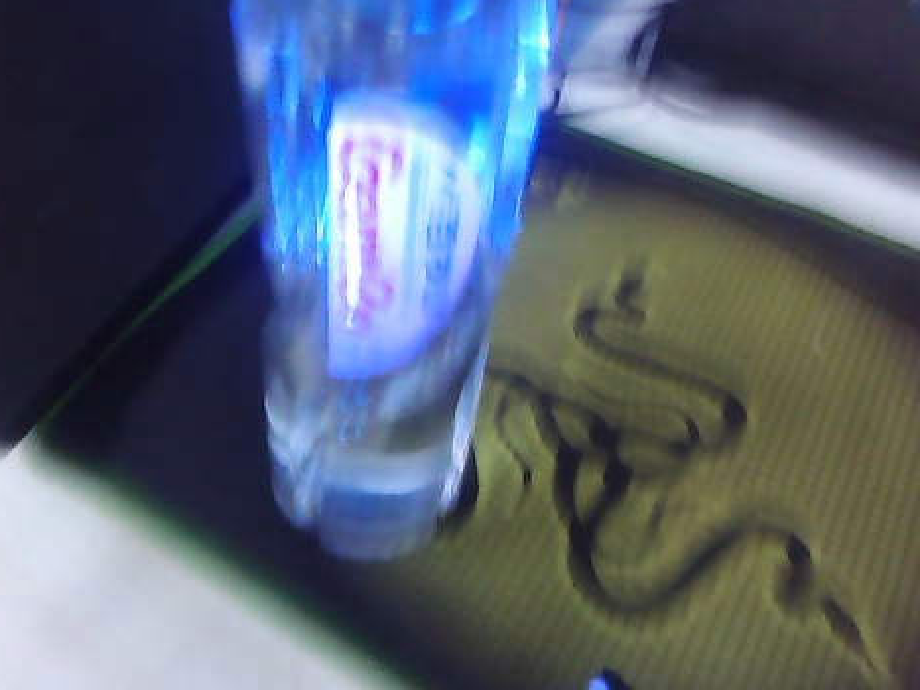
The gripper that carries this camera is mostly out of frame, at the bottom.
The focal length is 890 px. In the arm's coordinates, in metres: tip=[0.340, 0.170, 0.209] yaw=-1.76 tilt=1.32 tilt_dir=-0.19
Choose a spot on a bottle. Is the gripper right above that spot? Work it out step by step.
Bottle: at (381, 249)
Where the gripper would land: below the image
Offset right in the image ≈ 0.016 m
Offset up in the image ≈ 0.088 m
Image right, in the arm's axes = (cos(yaw), sin(yaw)) = (cos(-1.76), sin(-1.76)) = (-0.188, -0.982)
Image up, in the arm's axes = (-sin(yaw), cos(yaw)) = (0.982, -0.188)
Move = offset right × image right + offset up × image up = 0.016 × (-0.188, -0.982) + 0.088 × (0.982, -0.188) = (0.083, -0.032) m
New position = tip + move = (0.340, 0.170) + (0.083, -0.032) = (0.423, 0.138) m
Length of the move = √(0.083² + (-0.032)²) = 0.089 m
Lined up (within 0.02 m)? 0.089 ≥ 0.02, so no
